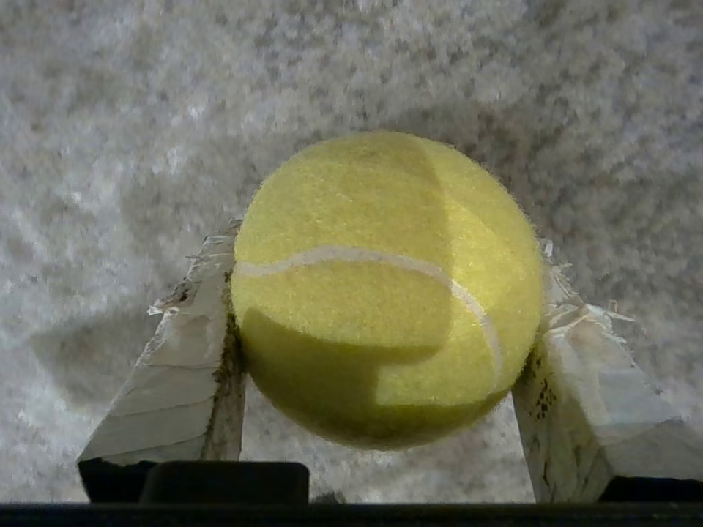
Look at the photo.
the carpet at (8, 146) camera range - 0.140 meters
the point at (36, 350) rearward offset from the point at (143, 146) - 0.033 meters
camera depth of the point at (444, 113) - 0.123 meters
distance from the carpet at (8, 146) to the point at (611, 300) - 0.186 meters
